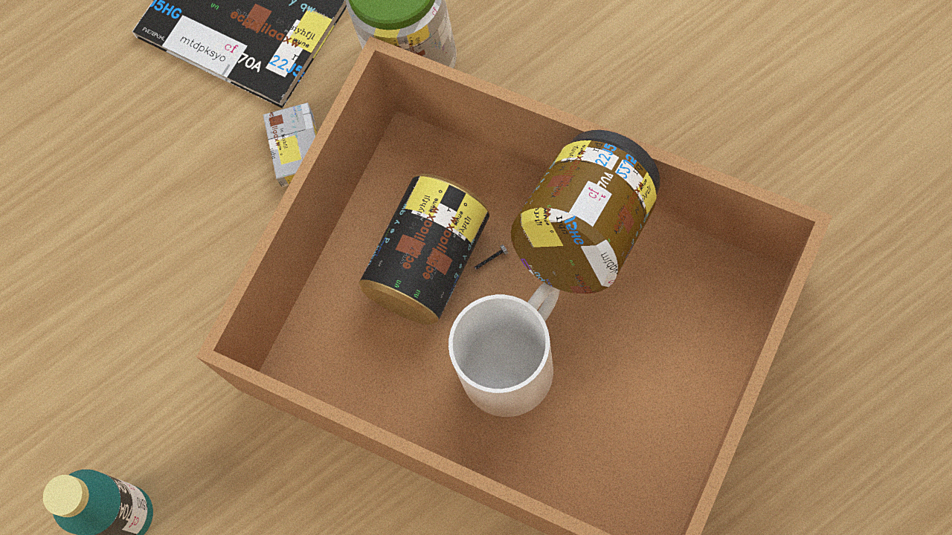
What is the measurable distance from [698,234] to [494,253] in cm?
17.7

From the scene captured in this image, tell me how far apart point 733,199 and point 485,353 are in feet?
0.804

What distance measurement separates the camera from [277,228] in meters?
0.973

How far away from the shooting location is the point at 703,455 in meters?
1.005

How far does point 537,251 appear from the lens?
937 millimetres

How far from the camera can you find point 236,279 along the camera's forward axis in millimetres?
1092

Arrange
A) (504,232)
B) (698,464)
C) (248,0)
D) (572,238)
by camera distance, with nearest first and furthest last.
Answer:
(572,238) → (698,464) → (504,232) → (248,0)

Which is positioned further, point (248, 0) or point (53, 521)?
point (248, 0)

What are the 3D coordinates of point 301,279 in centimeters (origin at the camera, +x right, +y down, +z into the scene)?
(-15.2, 1.1, 106.9)

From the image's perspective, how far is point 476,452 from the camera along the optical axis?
3.353 ft

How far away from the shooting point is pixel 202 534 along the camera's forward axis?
1024mm

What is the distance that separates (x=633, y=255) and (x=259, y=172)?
0.348m

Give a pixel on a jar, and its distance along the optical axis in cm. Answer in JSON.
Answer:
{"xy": [587, 212], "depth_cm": 90.2}

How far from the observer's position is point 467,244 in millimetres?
1026

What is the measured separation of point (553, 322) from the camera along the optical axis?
105.1cm

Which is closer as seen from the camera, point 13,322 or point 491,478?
point 491,478

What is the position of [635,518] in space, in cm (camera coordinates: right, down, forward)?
(12.9, 20.3, 99.4)

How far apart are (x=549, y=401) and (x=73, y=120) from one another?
52.3cm

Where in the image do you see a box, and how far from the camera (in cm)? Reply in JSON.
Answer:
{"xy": [289, 139], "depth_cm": 110.6}
